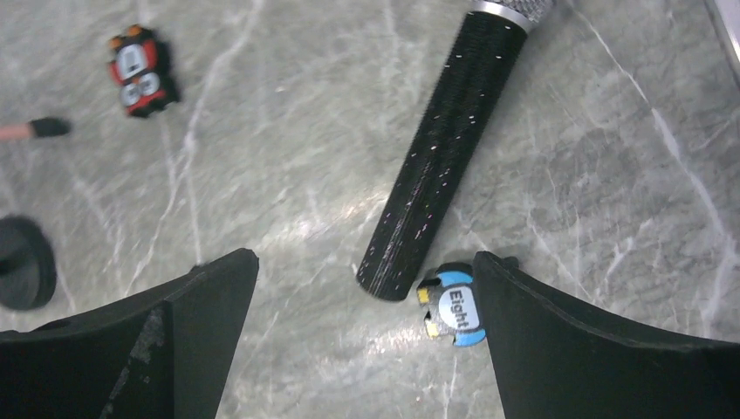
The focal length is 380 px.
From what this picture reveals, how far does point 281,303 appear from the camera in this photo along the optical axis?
0.322 metres

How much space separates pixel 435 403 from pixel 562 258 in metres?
0.144

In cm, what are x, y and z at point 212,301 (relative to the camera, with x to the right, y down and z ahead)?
(-4.8, 2.7, 10.9)

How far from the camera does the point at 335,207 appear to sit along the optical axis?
0.296 m

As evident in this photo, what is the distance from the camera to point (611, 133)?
0.756 ft

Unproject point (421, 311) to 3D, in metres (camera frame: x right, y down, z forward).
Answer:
(0.033, 0.077, 0.283)

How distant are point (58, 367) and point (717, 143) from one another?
0.972 ft

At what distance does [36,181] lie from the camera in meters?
0.409

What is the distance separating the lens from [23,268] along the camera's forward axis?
0.407 metres

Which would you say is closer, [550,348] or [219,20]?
[550,348]

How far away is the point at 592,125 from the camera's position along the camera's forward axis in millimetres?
233

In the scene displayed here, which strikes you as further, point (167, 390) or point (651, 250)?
point (651, 250)

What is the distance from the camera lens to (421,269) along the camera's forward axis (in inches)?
10.95

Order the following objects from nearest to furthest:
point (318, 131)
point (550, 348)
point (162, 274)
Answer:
1. point (550, 348)
2. point (318, 131)
3. point (162, 274)

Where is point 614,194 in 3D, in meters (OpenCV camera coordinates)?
(0.148, -0.008, 0.233)

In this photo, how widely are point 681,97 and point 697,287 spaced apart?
0.113m

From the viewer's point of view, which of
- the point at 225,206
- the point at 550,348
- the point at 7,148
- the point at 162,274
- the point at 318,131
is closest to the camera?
the point at 550,348

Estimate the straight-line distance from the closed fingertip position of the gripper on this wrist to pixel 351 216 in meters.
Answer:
0.144

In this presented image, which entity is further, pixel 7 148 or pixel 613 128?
pixel 7 148

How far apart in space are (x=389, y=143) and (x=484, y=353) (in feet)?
0.543

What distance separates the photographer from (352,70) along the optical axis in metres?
0.279

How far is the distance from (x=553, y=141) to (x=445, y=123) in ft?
0.245

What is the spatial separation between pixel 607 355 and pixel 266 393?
34.0 cm

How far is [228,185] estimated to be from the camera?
32.7 centimetres

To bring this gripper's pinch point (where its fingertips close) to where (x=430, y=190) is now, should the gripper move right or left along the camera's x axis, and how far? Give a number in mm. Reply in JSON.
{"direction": "right", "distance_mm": 39}

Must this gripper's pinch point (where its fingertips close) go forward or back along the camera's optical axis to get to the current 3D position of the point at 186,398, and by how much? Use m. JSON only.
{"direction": "back", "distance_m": 0.054}

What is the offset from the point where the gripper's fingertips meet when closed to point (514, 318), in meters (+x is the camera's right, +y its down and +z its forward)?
(0.043, 0.011, -0.047)
